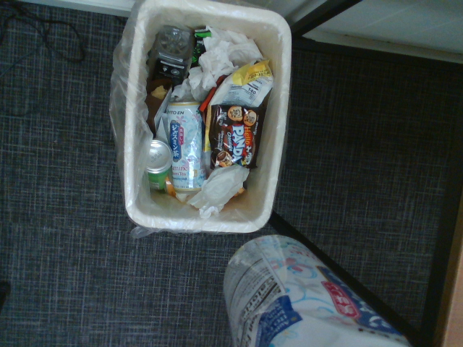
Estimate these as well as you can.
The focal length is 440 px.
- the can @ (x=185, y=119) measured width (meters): 0.05
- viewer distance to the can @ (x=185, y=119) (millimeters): 671
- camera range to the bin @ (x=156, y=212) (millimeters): 635
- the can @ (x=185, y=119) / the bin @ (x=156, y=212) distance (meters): 0.15
